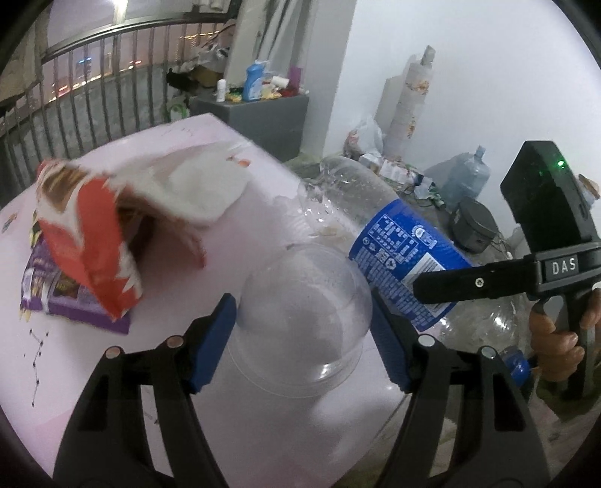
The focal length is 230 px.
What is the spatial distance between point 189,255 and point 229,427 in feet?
0.43

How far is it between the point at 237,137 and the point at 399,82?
4.831 ft

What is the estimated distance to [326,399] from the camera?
4.41 inches

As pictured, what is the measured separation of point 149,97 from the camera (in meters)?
1.40

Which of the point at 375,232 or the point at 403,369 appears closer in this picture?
the point at 403,369

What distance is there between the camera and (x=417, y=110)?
1168 mm

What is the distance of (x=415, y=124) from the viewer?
4.110 ft

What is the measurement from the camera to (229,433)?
0.292ft

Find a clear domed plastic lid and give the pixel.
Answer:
(300, 319)

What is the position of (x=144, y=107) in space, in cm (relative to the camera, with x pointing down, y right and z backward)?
(-114.8, -135.5, -141.9)

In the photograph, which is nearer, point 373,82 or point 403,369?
point 403,369

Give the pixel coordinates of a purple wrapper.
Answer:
[68,296]

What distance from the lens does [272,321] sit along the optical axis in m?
0.10

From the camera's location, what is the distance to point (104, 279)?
0.272 feet

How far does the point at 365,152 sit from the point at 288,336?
1.48 m

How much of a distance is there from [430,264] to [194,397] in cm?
16.0

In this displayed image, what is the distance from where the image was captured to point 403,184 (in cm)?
121.4

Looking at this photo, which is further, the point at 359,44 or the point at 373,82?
the point at 373,82

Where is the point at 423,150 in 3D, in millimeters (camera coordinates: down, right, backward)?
(-616, 830, -1346)
